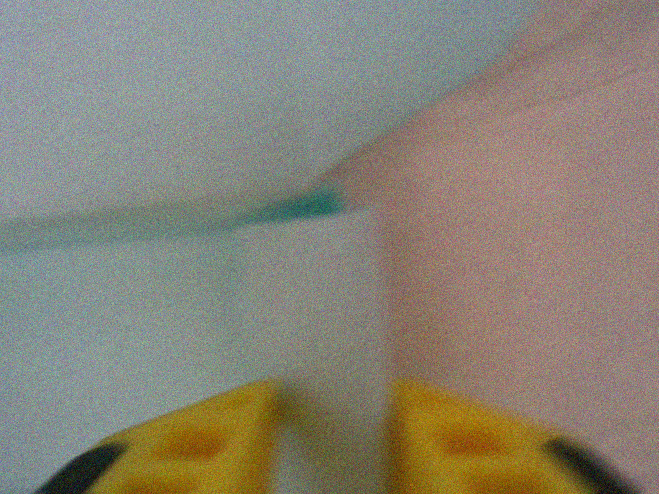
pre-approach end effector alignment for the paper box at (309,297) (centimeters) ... left 0.5 / up 2.8
